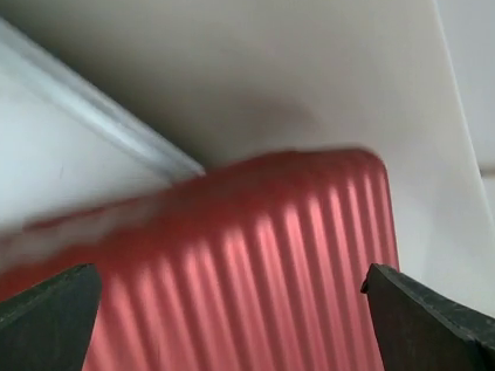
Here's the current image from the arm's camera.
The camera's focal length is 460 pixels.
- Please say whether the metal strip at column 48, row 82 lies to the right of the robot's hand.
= No.
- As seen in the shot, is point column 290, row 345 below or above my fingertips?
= Below.
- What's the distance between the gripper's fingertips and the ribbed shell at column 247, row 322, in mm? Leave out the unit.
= 181
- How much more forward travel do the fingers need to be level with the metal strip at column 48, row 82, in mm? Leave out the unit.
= 322
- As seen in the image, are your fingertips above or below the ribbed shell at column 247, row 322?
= Above.
